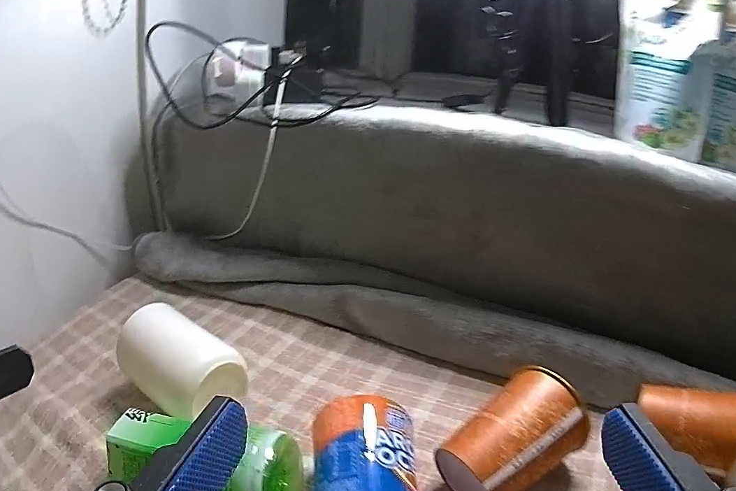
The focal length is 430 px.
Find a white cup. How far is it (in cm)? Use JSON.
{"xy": [179, 364], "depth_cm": 25.9}
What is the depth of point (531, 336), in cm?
34.5
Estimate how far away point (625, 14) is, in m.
0.368
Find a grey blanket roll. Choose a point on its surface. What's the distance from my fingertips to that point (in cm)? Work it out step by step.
Where the fingertips would meet: pixel (425, 400), depth ≈ 12.9 cm
Grey blanket roll: pixel (622, 264), depth ≈ 32.3 cm
Forward = object depth − fingertip depth = 32.3 − 12.9 = 19.4 cm
Right of the fingertips ≈ 16.1 cm
Down from the fingertips ≈ -5.1 cm
Straight-line distance = √(forward² + right² + down²) = √(19.4² + 16.1² + (-5.1)²) = 25.7 cm
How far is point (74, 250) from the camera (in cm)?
42.1
